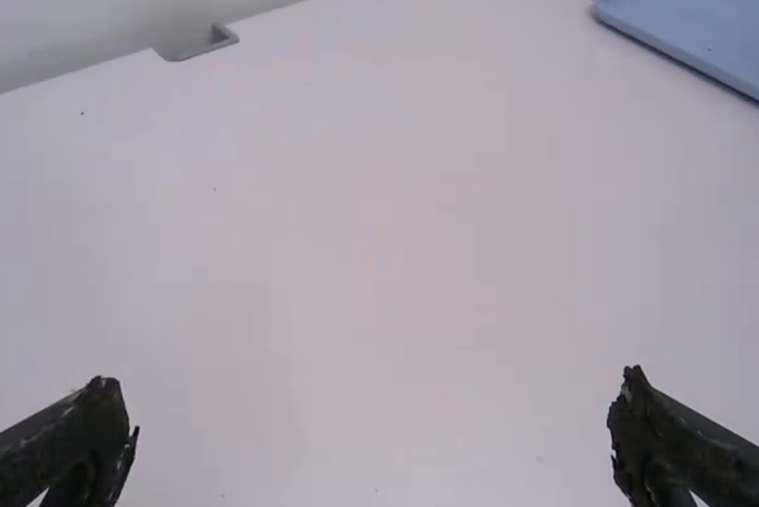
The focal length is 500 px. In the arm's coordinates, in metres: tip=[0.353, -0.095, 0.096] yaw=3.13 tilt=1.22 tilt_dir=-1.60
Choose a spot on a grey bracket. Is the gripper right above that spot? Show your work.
Grey bracket: at (220, 40)
Going straight down, the gripper lands: below the image
Gap right in the image ≈ -0.121 m
Gap up in the image ≈ 0.382 m
Image right, in the arm's axes = (cos(yaw), sin(yaw)) = (cos(3.13), sin(3.13)) = (-1.000, 0.012)
Image up, in the arm's axes = (-sin(yaw), cos(yaw)) = (-0.012, -1.000)
Move = gap right · image right + gap up · image up = -0.121 · (-1.000, 0.012) + 0.382 · (-0.012, -1.000) = (0.116, -0.383) m
New position = tip + move = (0.353, -0.095) + (0.116, -0.383) = (0.469, -0.478) m
Length of the move = √(0.116² + (-0.383)²) = 0.400 m
Lined up (within 0.02 m)? 0.400 ≥ 0.02, so no
